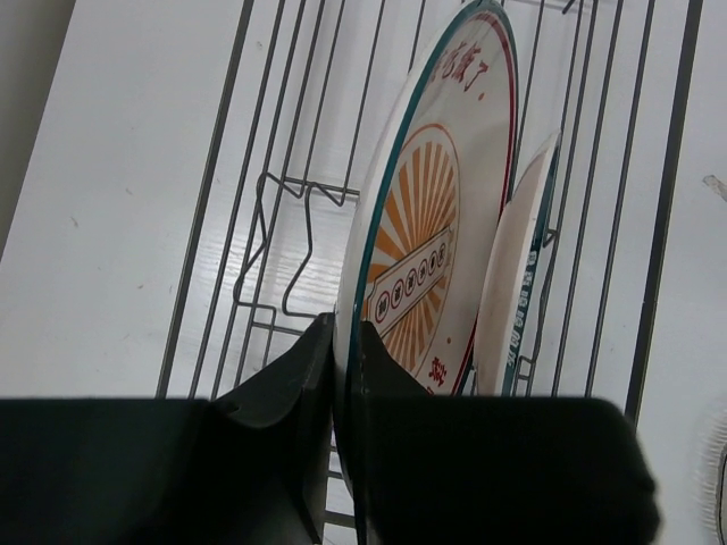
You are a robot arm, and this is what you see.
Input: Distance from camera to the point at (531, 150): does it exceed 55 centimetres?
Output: nope
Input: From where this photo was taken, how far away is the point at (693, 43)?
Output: roughly 36.3 centimetres
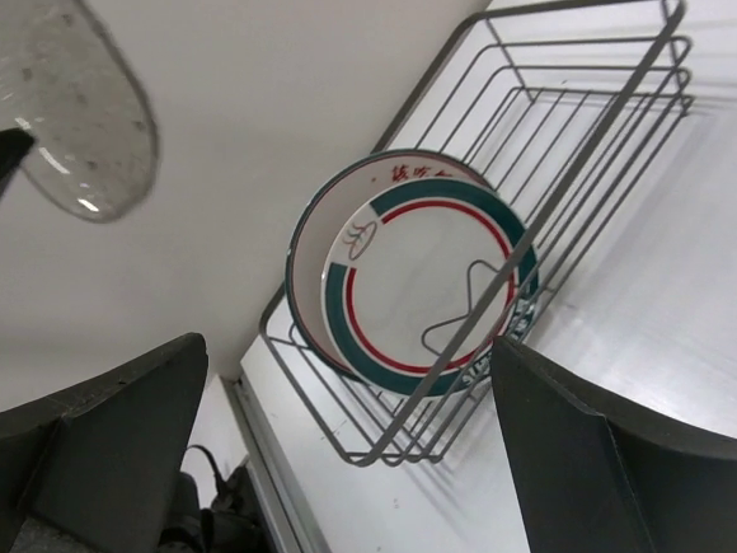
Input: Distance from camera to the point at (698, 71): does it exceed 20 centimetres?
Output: yep
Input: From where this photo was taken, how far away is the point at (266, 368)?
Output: roughly 70.4 centimetres
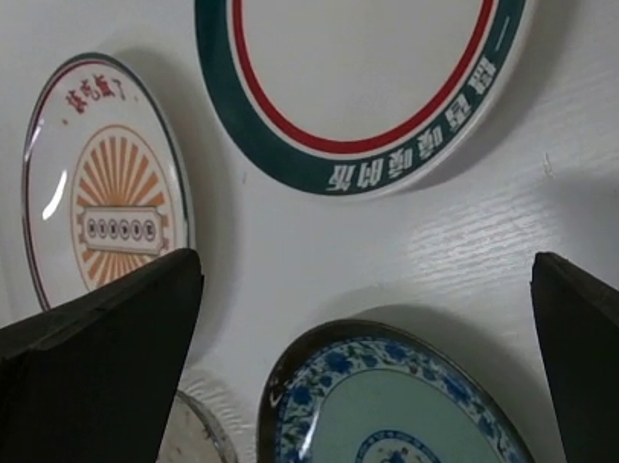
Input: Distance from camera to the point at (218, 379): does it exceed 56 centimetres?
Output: nope
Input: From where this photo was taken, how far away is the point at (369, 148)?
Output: roughly 23.6 centimetres
